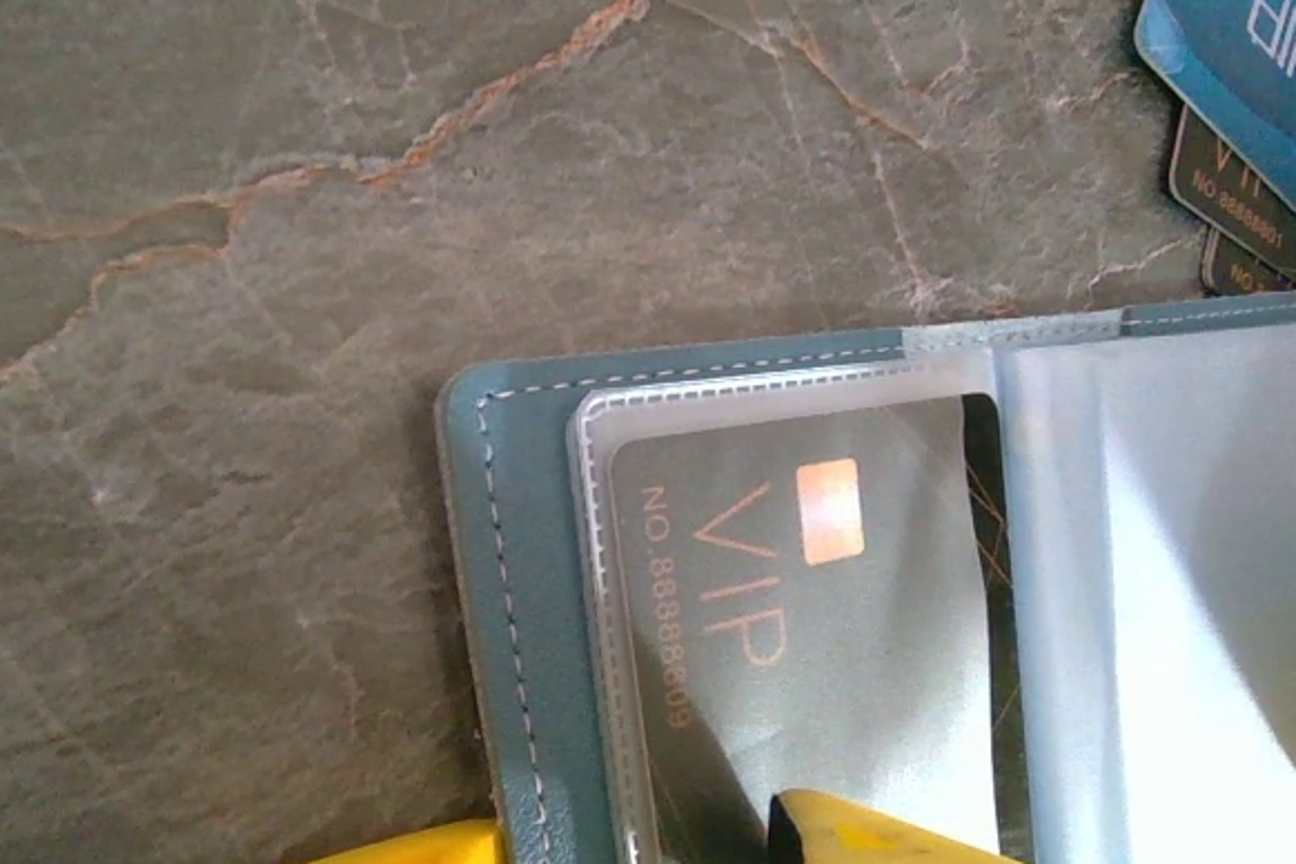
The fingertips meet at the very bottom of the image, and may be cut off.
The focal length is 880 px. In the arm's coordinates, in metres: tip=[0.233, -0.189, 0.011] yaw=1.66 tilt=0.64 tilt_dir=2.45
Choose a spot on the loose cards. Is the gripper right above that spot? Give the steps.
Loose cards: at (1259, 192)
Where the gripper would land: (634, 840)
Gap right in the picture ≈ 0.116 m
Gap up in the picture ≈ 0.085 m
Picture right, in the arm's axes = (cos(yaw), sin(yaw)) = (cos(1.66), sin(1.66)) = (-0.089, 0.996)
Picture up, in the arm's axes = (-sin(yaw), cos(yaw)) = (-0.996, -0.089)
Move = gap right × picture right + gap up × picture up = 0.116 × (-0.089, 0.996) + 0.085 × (-0.996, -0.089) = (-0.095, 0.108) m
Target = tip + move = (0.233, -0.189) + (-0.095, 0.108) = (0.138, -0.081) m
Distance to move = √((-0.095)² + 0.108²) = 0.144 m
Lined up (within 0.02 m)? 0.144 ≥ 0.02, so no
